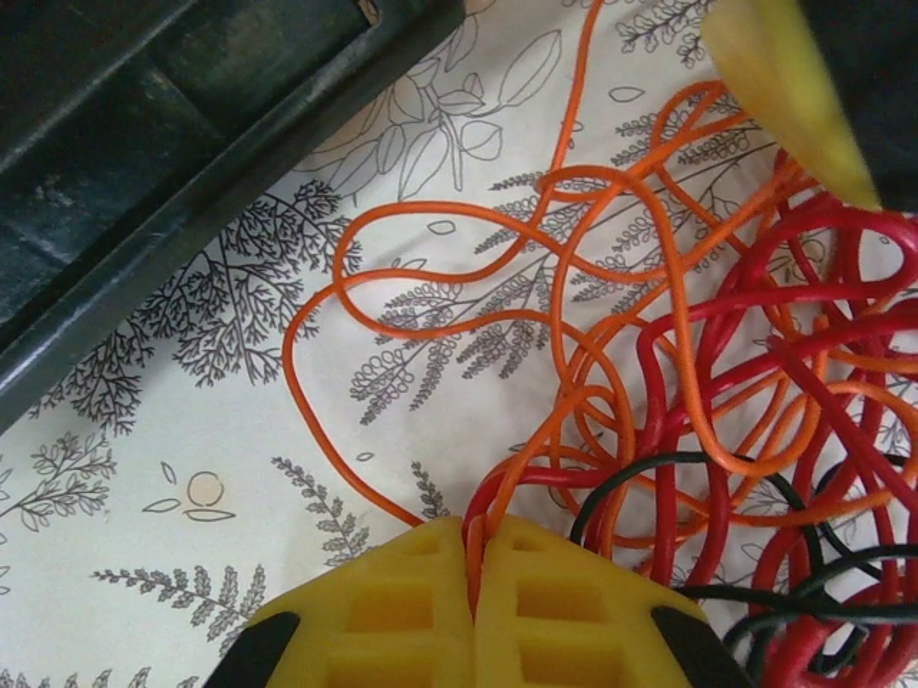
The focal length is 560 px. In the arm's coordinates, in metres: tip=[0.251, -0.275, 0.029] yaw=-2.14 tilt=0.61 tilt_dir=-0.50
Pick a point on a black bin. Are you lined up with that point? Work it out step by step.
Black bin: pixel (142, 158)
Where the gripper would land if it went straight down: (477, 533)
Gap right in the picture ≈ -0.047 m
Gap up in the picture ≈ 0.060 m
Picture right, in the arm's axes = (cos(yaw), sin(yaw)) = (cos(-2.14), sin(-2.14)) = (-0.539, -0.842)
Picture up, in the arm's axes = (-sin(yaw), cos(yaw)) = (0.842, -0.539)
Move = gap right * picture right + gap up * picture up = -0.047 * (-0.539, -0.842) + 0.060 * (0.842, -0.539) = (0.076, 0.007) m
Target = tip + move = (0.251, -0.275) + (0.076, 0.007) = (0.327, -0.268) m
Length of the move = sqrt(0.076^2 + 0.007^2) = 0.076 m
Lined up (within 0.02 m)? 0.076 >= 0.02, so no
